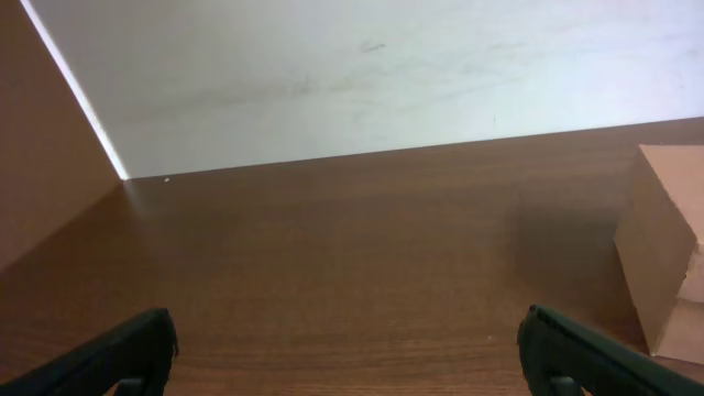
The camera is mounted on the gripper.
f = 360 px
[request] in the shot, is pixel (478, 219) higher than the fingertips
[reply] Yes
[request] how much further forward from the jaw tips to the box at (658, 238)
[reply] About 14.2 cm
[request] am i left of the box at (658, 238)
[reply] Yes
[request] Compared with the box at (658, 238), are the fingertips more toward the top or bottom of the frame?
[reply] Bottom
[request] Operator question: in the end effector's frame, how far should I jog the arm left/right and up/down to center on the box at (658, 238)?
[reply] Right by 21.6 cm, down by 6.2 cm
